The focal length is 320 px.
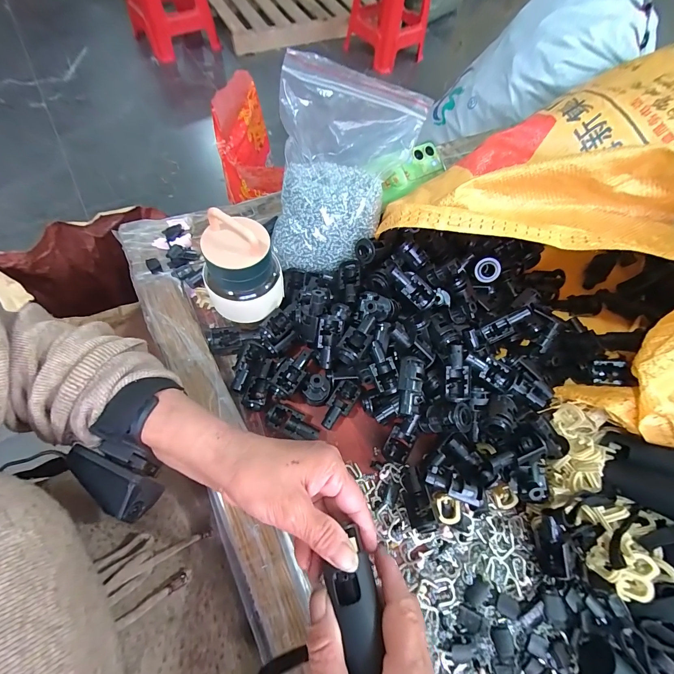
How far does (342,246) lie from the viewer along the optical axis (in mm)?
360

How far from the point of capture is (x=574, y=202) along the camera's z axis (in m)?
0.319

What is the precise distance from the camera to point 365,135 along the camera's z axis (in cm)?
35.1

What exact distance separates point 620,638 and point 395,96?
53.0 centimetres

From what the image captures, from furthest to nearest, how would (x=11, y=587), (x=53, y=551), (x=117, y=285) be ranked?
(x=117, y=285) → (x=53, y=551) → (x=11, y=587)

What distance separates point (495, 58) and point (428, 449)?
93.7 centimetres

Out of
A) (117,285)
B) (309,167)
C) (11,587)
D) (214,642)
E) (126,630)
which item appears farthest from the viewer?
(117,285)

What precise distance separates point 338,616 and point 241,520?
0.120m

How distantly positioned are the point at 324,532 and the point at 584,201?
0.376 metres

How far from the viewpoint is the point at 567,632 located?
0.262 meters

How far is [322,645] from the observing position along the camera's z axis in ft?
0.578

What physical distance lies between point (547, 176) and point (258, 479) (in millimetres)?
350

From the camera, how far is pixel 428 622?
26.6 cm

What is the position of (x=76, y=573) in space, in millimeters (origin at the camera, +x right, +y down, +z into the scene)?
(-142, 129, 176)

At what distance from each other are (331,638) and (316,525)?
55 millimetres

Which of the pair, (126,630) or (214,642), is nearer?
(126,630)

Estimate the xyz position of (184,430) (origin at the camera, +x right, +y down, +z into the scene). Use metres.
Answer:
(-0.099, 0.061, 0.208)

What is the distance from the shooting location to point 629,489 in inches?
11.67

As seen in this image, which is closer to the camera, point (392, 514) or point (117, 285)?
point (392, 514)

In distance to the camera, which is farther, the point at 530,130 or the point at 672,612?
the point at 530,130

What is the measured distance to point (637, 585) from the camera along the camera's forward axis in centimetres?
27.4

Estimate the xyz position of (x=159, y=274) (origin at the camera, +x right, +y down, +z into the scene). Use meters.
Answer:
(-0.205, -0.073, 0.372)

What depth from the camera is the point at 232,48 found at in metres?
2.074
